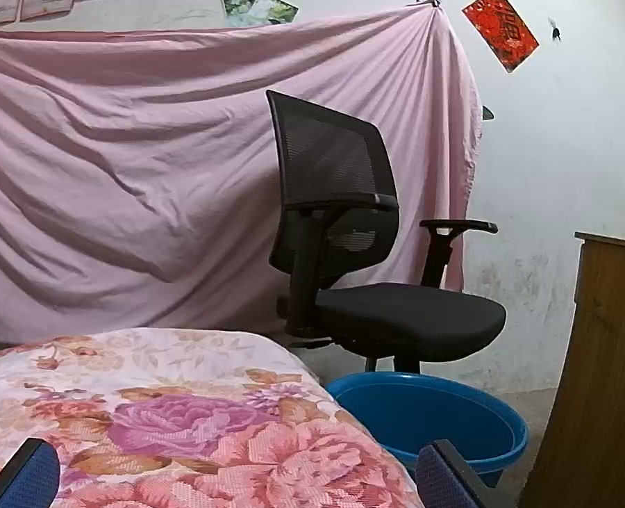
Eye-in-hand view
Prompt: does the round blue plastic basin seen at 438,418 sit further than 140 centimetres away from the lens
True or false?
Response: false

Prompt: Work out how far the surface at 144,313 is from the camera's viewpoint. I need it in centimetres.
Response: The camera is 119.9 centimetres from the surface at 144,313.

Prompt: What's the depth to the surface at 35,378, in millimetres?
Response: 340 millimetres, roughly.

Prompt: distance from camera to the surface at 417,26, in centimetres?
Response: Somewhere near 142.2 centimetres.

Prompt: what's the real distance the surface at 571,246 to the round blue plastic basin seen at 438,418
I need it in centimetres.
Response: Best guess: 160.8 centimetres.

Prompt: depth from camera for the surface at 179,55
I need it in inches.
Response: Around 45.8 inches.

